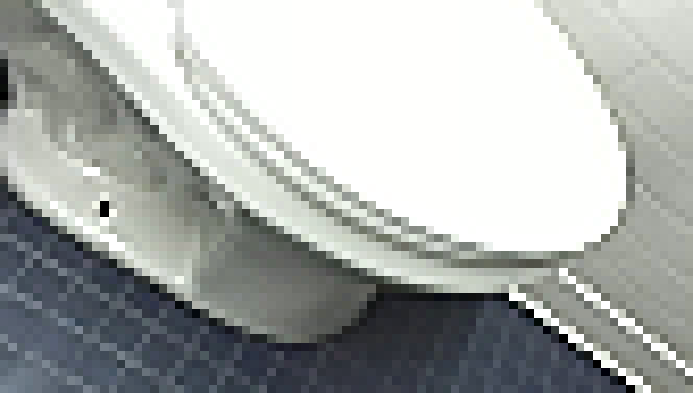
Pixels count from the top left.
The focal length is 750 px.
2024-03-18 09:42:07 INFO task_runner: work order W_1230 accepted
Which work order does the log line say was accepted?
W_1230

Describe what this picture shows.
A white toilet with its lid closed stands on a dark blue tiled floor beside a light-coloured wall.

between the lid near (404, 54) and the surface at (79, 271) which is further from camera
The surface at (79, 271).

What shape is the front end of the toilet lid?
The front end of the lid is rounded, like the end of an oval.

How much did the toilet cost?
Can't tell from the photo.

